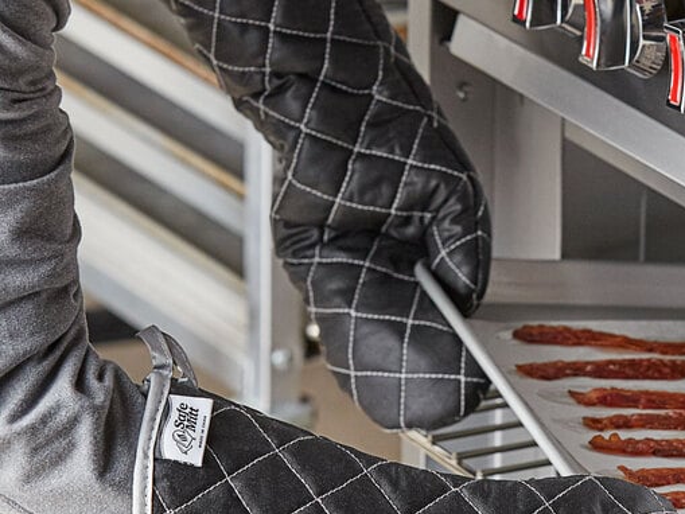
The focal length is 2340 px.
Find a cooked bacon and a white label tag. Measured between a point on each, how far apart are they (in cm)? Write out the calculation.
Cooked bacon: pixel (629, 341), depth ≈ 190.2 cm
White label tag: pixel (186, 429), depth ≈ 143.4 cm
Gap across the image ≈ 32.3 cm
Depth gap = 190.2 − 143.4 = 46.8 cm
Straight-line distance = √(gap across the image² + depth gap²) = √(32.3² + 46.8²) = 56.9 cm
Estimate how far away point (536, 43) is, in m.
1.846
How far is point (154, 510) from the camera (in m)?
1.413
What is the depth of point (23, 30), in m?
1.381
